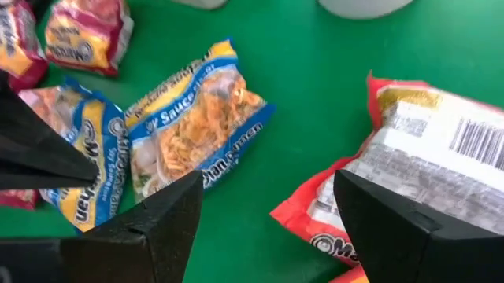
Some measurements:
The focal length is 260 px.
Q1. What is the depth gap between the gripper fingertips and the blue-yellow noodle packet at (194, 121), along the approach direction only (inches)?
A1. 3.5 in

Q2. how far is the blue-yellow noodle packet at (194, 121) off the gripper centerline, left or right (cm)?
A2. left: 5.2 cm

